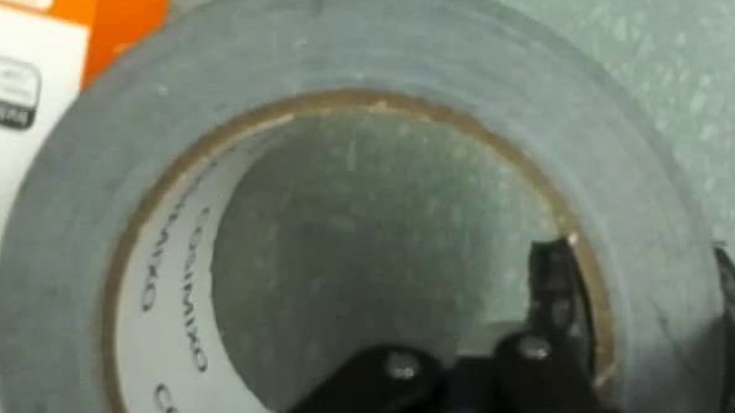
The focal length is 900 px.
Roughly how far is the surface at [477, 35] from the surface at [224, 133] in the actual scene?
roughly 4.2cm

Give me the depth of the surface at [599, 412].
roughly 10.3cm

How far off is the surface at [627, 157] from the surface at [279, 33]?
roughly 5.7cm

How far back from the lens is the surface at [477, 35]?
roughly 13.7cm

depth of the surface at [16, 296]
roughly 14.8cm

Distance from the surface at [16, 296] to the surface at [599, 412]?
roughly 9.4cm

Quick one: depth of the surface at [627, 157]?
roughly 13.7cm

